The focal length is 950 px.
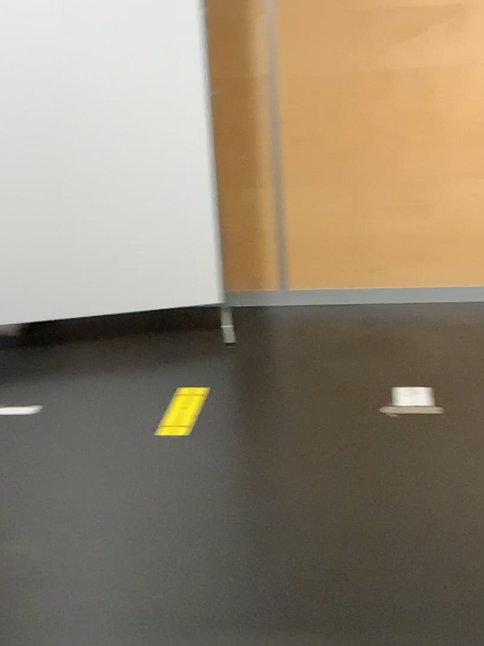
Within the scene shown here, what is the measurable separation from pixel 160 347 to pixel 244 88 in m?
1.21

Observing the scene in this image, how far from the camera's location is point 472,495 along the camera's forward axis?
108 inches

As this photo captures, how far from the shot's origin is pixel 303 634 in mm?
2232

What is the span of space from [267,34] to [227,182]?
677 mm

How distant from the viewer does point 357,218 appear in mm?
4323

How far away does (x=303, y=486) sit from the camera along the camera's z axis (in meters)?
2.88

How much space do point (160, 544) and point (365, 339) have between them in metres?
1.64

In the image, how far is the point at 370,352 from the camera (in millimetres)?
3842

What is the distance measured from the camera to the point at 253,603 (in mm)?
2354

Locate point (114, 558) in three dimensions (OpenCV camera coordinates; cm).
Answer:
(-34, 63, 258)

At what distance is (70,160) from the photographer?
3881 millimetres

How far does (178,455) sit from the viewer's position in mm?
3133

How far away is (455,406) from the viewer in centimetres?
332

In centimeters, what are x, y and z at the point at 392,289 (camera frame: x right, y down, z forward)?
(70, -15, 441)

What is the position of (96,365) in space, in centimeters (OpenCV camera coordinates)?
(-59, 17, 389)
